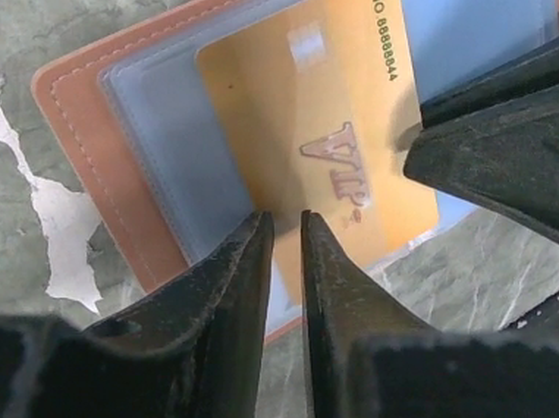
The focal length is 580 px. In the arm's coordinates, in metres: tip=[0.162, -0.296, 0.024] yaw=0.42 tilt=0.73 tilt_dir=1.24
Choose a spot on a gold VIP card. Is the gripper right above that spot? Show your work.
Gold VIP card: at (313, 85)
Where the gripper would land: (296, 217)
Gap right in the image ≈ 0.002 m
Gap up in the image ≈ 0.036 m
Image right, in the arm's axes = (cos(yaw), sin(yaw)) = (cos(0.42), sin(0.42)) = (0.913, 0.408)
Image up, in the arm's axes = (-sin(yaw), cos(yaw)) = (-0.408, 0.913)
Move = gap right * image right + gap up * image up = 0.002 * (0.913, 0.408) + 0.036 * (-0.408, 0.913) = (-0.013, 0.034) m
Goal = tip + move = (0.162, -0.296) + (-0.013, 0.034) = (0.149, -0.262) m
Length of the move = sqrt((-0.013)^2 + 0.034^2) = 0.036 m
Lined up (within 0.02 m)? 0.036 >= 0.02, so no
